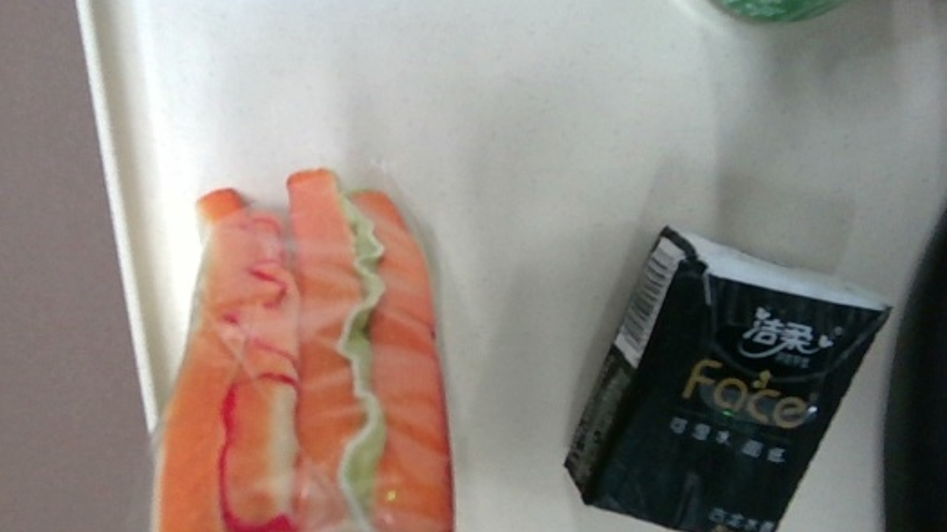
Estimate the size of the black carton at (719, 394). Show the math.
Actual span ≈ 7.2 cm
Opposite edges: (661, 526), (777, 263)
Span in pixels = √((777 - 661)² + (526 - 263)²) = 287 px
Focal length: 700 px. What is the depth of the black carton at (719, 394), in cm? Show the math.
Distance = focal length × actual span / span in pixels = 700 × 7.2 / 287 = 17.6 cm
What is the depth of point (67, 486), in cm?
21.0
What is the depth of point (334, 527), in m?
0.10
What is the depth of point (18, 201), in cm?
18.9
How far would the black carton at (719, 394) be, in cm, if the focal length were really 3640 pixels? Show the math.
Distance = focal length × actual span / span in pixels = 3640 × 7.2 / 287 = 91.3 cm
